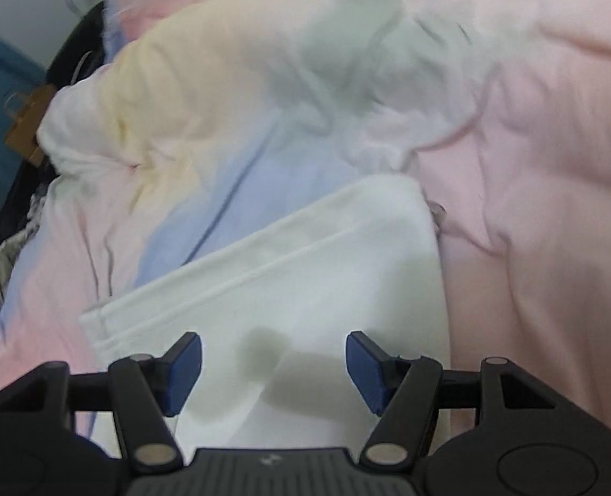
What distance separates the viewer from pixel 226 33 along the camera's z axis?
261 millimetres

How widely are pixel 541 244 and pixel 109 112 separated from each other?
1.372 ft

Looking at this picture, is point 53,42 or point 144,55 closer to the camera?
point 144,55

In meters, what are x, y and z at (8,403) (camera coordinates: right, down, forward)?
(-0.059, 0.032, 0.059)

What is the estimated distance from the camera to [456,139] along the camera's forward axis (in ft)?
0.59

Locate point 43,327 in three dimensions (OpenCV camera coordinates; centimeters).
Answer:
(-28.1, 8.6, 35.6)

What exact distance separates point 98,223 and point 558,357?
421 mm

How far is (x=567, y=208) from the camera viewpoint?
13.5 cm

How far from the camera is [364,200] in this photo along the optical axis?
163 mm

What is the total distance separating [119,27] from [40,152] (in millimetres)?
972

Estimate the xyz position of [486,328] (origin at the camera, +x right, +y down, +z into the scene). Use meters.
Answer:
(0.077, 0.033, 0.153)

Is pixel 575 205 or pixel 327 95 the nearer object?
pixel 575 205

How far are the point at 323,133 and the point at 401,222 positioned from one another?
11.9 cm

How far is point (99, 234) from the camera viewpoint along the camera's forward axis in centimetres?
38.0

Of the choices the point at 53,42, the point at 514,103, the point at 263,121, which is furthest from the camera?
the point at 53,42

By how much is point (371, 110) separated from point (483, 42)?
79 millimetres

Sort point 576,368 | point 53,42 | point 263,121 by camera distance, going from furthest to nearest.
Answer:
point 53,42 → point 263,121 → point 576,368

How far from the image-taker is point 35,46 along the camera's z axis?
1265 millimetres

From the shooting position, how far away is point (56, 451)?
4.9cm

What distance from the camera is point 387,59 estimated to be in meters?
0.20

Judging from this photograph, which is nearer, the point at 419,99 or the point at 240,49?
the point at 419,99

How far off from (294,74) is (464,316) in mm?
183

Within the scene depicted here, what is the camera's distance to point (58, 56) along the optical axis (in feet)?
3.58
